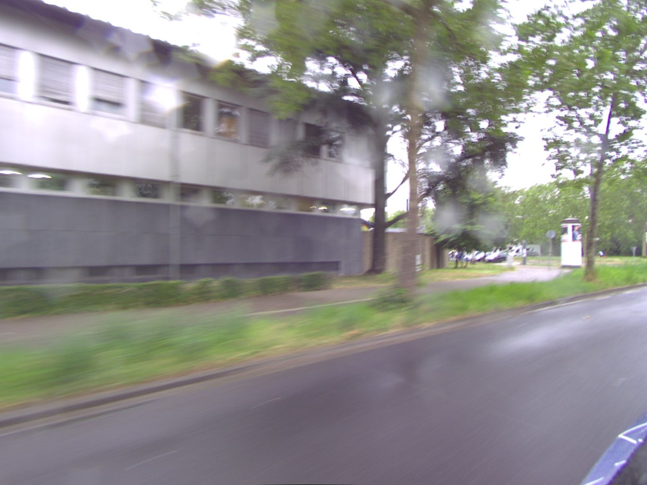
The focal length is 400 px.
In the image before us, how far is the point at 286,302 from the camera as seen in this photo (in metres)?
10.6

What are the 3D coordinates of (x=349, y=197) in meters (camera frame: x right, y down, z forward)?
(1.35, -2.21, 20.76)

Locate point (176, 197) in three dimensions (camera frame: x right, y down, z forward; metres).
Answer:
(-5.76, -1.68, 15.46)

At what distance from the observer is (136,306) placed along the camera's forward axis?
32.1 ft

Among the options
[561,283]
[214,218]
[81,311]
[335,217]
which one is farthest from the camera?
[335,217]

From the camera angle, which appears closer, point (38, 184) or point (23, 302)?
point (23, 302)

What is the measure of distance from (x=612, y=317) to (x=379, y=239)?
34.8 ft

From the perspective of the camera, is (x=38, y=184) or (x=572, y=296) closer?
(x=572, y=296)

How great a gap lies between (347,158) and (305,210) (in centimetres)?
359

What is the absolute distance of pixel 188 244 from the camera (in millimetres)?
15687

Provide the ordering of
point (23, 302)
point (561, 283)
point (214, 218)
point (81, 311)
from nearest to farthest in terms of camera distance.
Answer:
point (23, 302) → point (81, 311) → point (561, 283) → point (214, 218)

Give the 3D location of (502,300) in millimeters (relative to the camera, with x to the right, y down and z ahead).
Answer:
(4378, 1384, 10044)

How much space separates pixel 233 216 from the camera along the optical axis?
16956 millimetres

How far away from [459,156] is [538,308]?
32.7ft

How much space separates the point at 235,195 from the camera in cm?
1712

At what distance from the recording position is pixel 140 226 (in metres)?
14.5

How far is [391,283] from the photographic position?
848 centimetres

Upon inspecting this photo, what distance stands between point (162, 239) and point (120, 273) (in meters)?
1.89

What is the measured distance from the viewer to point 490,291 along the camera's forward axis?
37.6ft

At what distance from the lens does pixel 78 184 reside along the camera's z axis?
43.5 feet

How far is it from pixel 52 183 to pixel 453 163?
15851 mm

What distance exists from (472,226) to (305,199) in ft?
46.1
